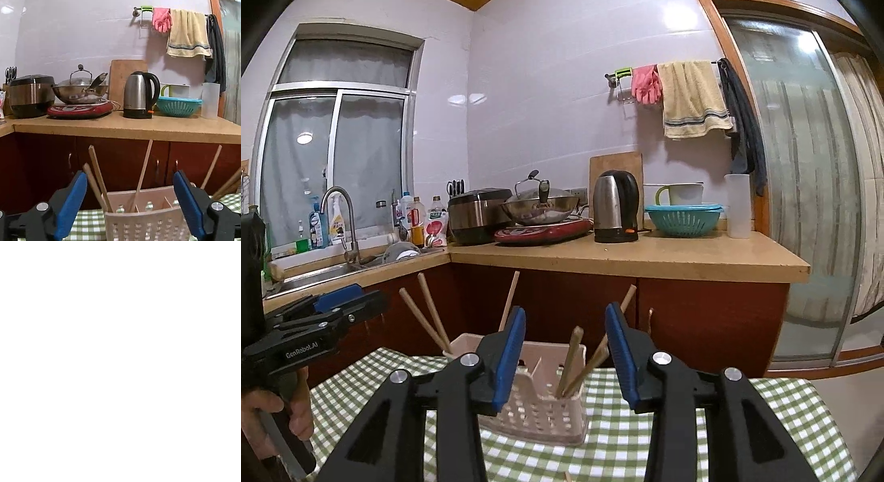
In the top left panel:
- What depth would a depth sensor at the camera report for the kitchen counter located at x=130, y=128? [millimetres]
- Roughly 608 millimeters
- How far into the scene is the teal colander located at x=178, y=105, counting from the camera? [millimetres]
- Roughly 842 millimeters
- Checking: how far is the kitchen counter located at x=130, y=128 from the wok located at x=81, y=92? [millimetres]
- Roughly 353 millimeters
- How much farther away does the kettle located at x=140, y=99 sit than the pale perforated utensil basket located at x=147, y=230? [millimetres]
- Roughly 557 millimeters
